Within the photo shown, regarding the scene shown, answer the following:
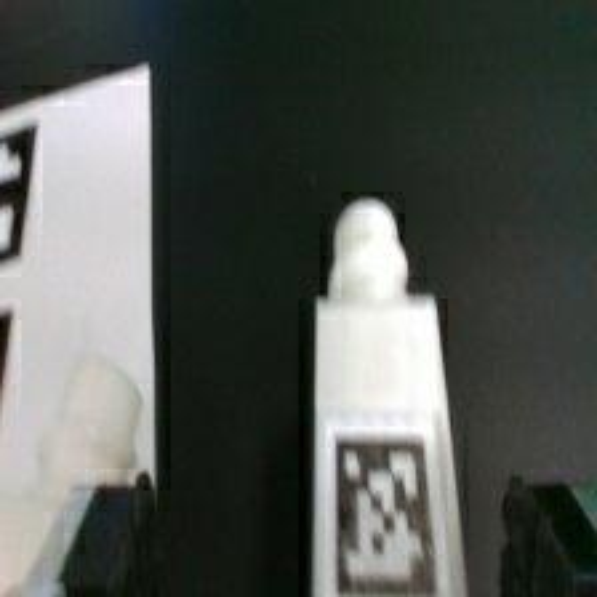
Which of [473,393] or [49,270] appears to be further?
[49,270]

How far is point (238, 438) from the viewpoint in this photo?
0.131m

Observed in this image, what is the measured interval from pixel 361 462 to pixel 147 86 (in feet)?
0.503

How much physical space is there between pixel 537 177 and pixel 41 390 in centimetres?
18.4

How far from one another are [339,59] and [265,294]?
0.081 metres

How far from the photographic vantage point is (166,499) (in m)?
0.126

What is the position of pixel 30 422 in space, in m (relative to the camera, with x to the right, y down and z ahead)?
(-0.088, 0.023, 0.137)

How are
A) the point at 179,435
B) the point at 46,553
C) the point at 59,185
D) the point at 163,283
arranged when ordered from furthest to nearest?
1. the point at 59,185
2. the point at 163,283
3. the point at 179,435
4. the point at 46,553

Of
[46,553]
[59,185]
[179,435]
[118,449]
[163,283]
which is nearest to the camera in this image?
[46,553]

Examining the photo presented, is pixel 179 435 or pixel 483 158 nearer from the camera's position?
pixel 179 435

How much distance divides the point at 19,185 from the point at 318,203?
125 millimetres

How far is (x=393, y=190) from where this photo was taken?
16.5 centimetres

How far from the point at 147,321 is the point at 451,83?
13.7cm

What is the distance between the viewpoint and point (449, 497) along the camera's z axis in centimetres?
8.6

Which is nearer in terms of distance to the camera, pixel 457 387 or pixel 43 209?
pixel 457 387

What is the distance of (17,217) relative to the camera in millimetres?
169

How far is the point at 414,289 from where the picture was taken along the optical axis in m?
0.148

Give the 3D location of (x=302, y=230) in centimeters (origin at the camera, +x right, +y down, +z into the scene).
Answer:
(0.0, -1.4, 16.0)

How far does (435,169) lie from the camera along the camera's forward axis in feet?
0.550

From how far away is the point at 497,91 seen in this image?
0.596 feet

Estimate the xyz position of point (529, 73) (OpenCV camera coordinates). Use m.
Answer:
(0.099, -0.054, 0.184)

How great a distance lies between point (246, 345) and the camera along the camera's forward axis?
0.143 m

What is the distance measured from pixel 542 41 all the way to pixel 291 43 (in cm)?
11.4
